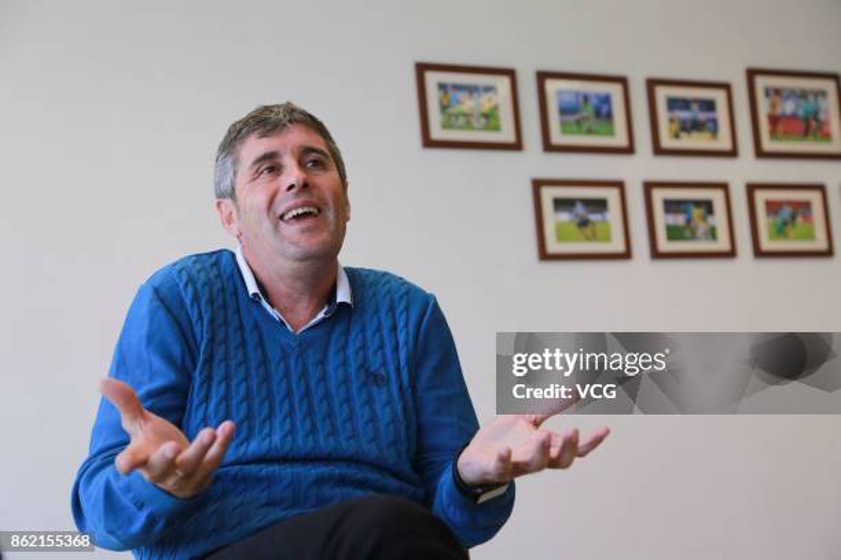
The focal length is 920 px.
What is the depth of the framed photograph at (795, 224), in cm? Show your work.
Edge pixels: (749, 220), (830, 220)
True span ≈ 32.4 cm
Span in the image = 830 - 749 = 81 px
Depth = focal length * true span / span in the image = 920 * 32.4 / 81 = 368.0 cm
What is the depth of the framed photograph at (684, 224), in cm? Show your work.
Edge pixels: (647, 221), (733, 221)
True span ≈ 33.4 cm
Span in the image = 733 - 647 = 86 px
Depth = focal length * true span / span in the image = 920 * 33.4 / 86 = 357.3 cm
